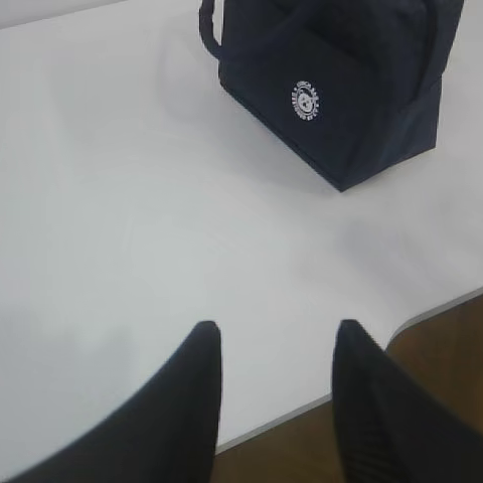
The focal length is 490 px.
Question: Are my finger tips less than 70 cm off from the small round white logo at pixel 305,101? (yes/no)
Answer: Yes.

